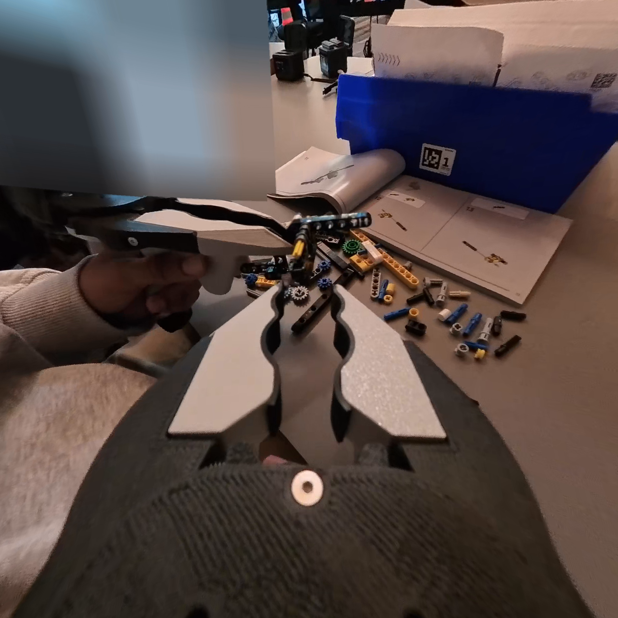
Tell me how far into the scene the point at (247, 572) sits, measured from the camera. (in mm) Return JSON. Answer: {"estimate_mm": 40}
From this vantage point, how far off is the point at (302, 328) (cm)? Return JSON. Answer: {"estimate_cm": 23.0}
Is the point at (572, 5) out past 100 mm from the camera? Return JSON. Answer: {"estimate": true}
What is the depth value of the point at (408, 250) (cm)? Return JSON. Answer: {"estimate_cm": 25.9}
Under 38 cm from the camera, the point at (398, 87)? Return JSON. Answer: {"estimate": true}
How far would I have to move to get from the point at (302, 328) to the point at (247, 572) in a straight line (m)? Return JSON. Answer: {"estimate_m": 0.192}
